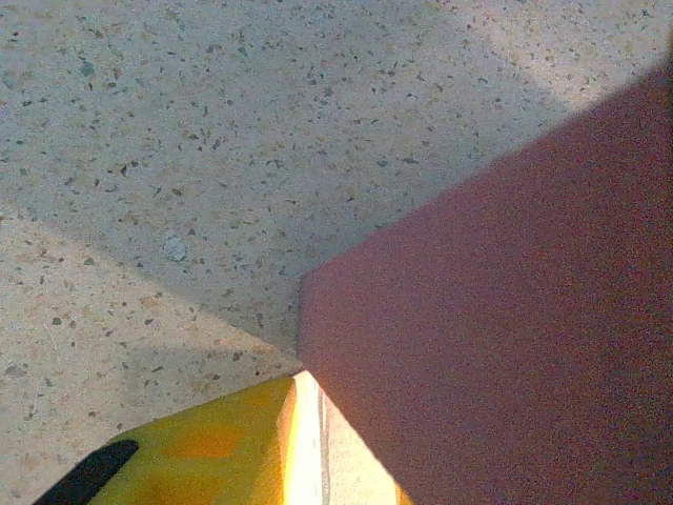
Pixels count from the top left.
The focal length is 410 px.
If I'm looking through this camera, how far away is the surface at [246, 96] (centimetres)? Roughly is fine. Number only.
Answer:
15
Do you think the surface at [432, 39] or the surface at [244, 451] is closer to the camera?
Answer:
surface at [244, 451]
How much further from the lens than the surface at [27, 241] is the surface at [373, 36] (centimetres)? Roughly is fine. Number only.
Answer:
4
